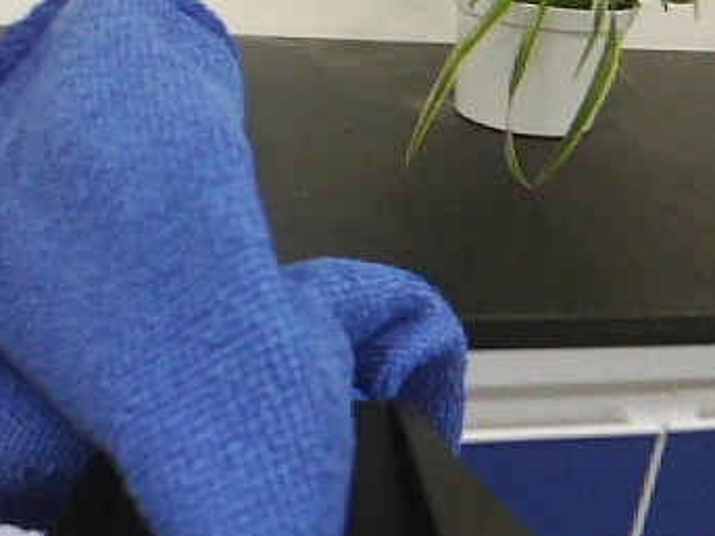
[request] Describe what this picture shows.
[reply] A bunched-up blue knitted-looking cloth fills the left side, close to the camera, with dark gripper parts below it. Behind it is a dark countertop with a green leafy plant in a white pot. Under the counter are white trim and blue panels.
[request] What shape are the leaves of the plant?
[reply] Long, narrow and pointed
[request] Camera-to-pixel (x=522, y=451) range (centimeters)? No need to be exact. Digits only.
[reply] 79
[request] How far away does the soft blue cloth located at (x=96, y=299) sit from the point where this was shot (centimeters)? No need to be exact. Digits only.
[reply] 10
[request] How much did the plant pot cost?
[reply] The photo can't tell me that.
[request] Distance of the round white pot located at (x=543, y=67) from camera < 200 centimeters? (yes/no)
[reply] Yes.
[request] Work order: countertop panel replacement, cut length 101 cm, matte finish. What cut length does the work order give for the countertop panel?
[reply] The work order gives a cut length of 101 cm.
